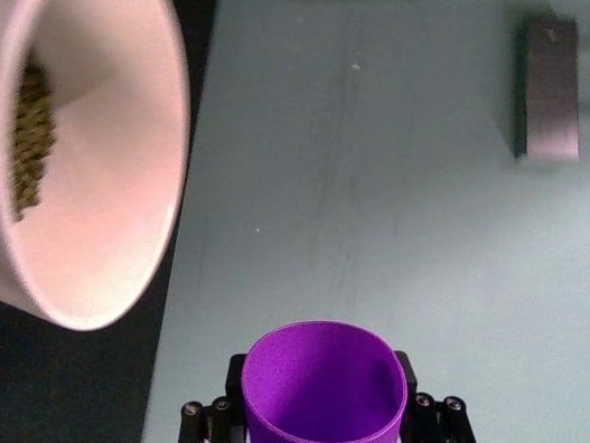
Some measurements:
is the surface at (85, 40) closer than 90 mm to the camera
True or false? false
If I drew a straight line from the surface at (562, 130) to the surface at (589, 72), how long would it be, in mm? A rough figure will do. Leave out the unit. 153
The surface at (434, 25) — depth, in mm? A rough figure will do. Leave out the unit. 823
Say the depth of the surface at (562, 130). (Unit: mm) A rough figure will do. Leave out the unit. 746
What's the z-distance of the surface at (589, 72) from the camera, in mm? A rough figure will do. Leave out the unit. 798
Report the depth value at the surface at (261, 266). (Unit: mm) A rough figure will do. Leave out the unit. 760
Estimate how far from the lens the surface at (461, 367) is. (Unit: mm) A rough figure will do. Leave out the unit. 723
